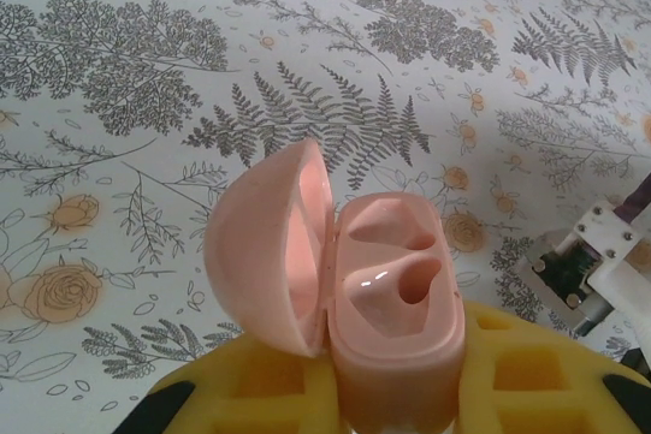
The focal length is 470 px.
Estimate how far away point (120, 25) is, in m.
0.293
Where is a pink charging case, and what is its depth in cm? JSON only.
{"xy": [391, 286], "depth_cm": 7.6}
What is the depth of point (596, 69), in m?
0.455
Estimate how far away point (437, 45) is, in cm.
39.0
